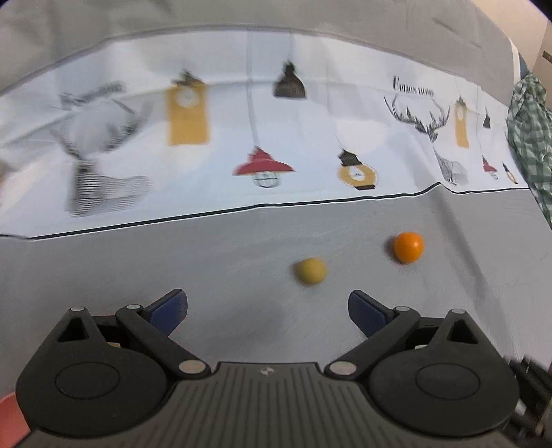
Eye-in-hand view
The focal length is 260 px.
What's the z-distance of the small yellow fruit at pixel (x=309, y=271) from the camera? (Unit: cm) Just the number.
24.5
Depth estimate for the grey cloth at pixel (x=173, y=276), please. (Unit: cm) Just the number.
24.1
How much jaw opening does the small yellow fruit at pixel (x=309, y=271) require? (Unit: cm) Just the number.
3.3
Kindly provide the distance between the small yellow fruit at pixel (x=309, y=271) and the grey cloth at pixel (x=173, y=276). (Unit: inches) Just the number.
5.3
